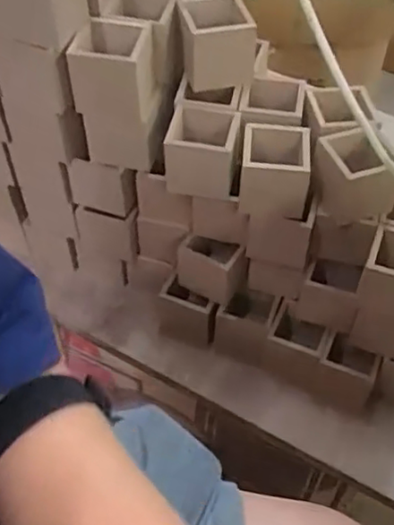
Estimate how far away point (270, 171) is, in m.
0.575
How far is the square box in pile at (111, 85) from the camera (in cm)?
59.8
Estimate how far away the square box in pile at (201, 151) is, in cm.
60.9
